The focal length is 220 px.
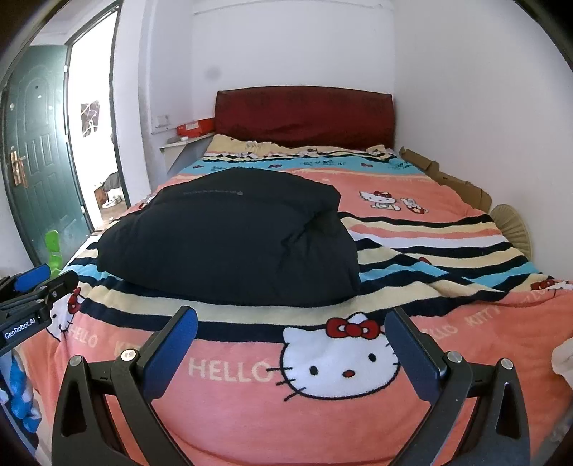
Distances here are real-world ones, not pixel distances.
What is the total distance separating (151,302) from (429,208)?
36.58 inches

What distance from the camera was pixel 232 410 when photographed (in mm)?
182

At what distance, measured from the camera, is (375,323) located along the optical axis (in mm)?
292

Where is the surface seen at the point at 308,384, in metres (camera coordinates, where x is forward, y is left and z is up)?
(0.213, -0.019, -0.157)

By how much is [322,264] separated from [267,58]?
191.2 cm

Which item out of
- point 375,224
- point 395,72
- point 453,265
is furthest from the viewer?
point 395,72

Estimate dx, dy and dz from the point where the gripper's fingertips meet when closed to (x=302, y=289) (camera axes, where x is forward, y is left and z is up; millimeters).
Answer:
(188, -14, -28)

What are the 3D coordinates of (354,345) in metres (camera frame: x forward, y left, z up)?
(0.261, -0.083, -0.133)

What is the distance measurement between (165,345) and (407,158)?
172.0 centimetres

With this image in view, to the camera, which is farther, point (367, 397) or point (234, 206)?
point (234, 206)

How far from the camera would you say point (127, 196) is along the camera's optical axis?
1313 mm

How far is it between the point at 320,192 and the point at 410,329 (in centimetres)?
40.8

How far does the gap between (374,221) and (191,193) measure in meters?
0.514

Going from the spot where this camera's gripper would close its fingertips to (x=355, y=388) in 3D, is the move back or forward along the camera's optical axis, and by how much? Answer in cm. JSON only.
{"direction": "forward", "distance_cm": 7.3}

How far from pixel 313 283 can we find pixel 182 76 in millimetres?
2032

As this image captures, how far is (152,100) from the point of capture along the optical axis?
41.60 inches

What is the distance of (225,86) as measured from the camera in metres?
1.491

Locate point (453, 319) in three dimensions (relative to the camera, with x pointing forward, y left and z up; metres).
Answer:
(0.289, -0.278, -0.130)

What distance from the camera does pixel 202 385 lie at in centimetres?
20.6

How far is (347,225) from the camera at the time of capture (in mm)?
611

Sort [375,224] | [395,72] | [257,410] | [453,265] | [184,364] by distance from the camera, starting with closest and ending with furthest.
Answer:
[257,410], [184,364], [453,265], [375,224], [395,72]

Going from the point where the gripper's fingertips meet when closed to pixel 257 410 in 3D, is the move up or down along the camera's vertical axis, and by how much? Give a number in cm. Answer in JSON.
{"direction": "down", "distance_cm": 14.0}

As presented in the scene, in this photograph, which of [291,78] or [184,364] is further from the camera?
[291,78]

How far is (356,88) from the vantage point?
1.459 meters

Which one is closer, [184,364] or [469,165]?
[184,364]

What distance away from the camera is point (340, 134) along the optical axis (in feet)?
5.142

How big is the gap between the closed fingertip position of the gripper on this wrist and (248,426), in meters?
0.162
